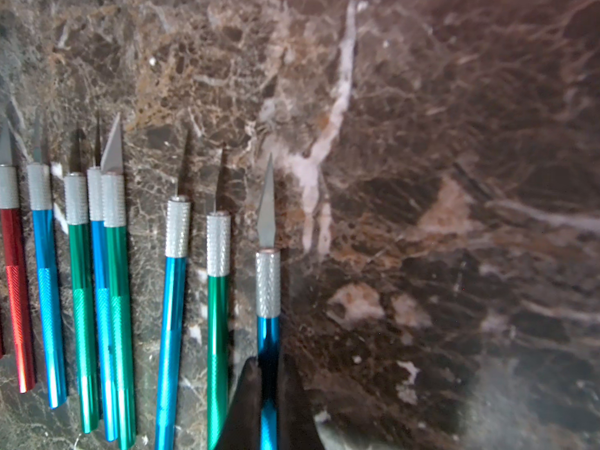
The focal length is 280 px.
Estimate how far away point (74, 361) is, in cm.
14.2
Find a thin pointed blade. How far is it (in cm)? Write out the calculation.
Location: (267, 195)
Opposite edges: (266, 171), (266, 247)
Apparent size = 247 - 171 = 76 px
Physical size ~ 2.5 cm
Depth = focal length * physical size / apparent size = 280 * 2.5 / 76 = 9.2 cm
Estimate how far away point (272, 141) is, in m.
0.092
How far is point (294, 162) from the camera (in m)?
0.090
